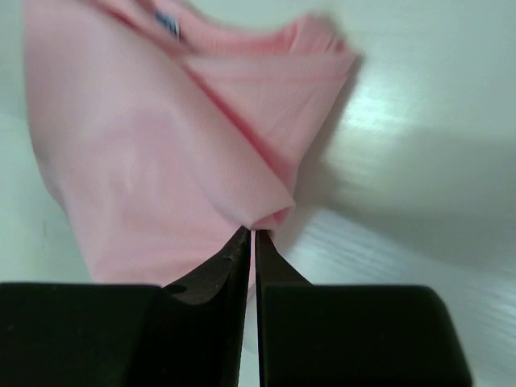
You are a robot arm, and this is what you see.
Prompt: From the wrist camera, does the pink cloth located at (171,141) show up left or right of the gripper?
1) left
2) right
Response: 1

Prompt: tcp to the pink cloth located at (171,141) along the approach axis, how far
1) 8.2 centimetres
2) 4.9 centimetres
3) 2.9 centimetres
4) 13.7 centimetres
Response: 2

